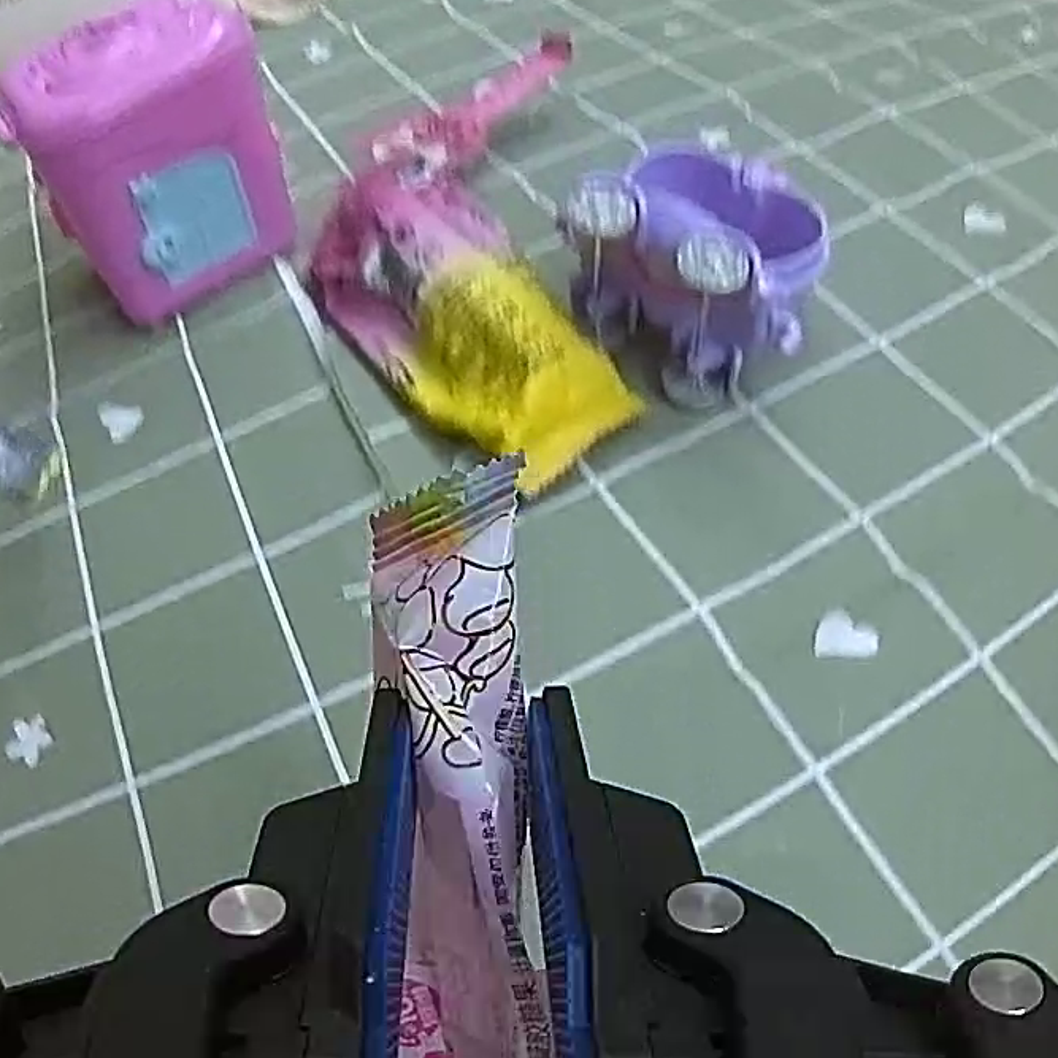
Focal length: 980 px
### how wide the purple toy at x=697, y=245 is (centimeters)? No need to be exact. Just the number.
7

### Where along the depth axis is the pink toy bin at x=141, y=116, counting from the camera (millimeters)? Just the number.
274

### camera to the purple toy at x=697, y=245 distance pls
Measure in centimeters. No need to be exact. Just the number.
24

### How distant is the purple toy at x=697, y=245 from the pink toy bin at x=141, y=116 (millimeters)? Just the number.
169

